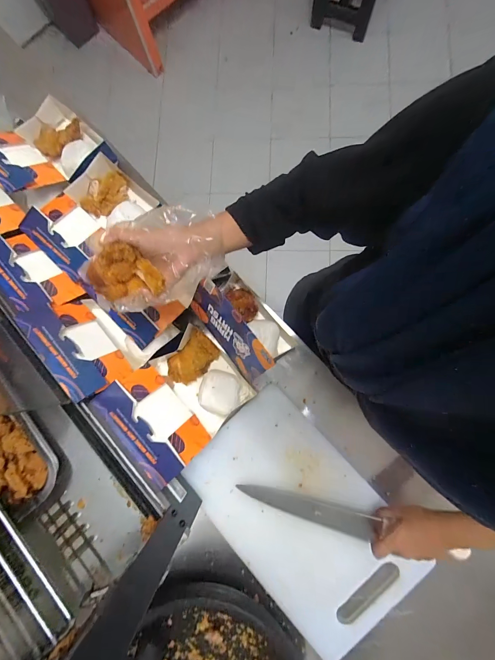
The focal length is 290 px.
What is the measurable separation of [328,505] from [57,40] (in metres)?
2.573

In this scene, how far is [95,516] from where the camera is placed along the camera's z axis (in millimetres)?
416

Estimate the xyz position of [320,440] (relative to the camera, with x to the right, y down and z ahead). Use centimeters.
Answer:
(13.2, 19.8, 52.4)

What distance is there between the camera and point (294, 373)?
54.4cm

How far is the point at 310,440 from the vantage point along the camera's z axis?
0.522m

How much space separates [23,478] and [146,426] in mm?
166

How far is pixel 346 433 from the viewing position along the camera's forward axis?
0.535m

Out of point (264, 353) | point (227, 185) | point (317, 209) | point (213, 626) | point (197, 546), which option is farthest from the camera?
point (227, 185)

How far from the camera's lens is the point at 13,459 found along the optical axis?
0.398 m

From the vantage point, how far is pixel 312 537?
50.7cm

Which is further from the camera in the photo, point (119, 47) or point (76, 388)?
point (119, 47)

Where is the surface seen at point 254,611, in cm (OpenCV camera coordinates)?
(1.0, 45.3, 47.1)

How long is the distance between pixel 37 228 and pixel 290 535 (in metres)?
0.722

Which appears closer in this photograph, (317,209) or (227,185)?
(317,209)

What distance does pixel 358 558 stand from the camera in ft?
1.635

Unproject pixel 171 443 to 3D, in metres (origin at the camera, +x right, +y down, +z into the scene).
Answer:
(-0.120, 0.178, 0.452)

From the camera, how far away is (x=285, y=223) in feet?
1.280

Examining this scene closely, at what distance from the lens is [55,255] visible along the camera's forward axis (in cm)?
51.7

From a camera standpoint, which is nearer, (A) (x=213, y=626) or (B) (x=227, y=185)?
(A) (x=213, y=626)

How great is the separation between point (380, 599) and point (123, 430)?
513 millimetres

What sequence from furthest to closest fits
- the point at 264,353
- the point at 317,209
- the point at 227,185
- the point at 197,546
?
the point at 227,185 > the point at 197,546 > the point at 264,353 > the point at 317,209

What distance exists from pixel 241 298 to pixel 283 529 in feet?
1.369

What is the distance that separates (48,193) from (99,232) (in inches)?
5.77
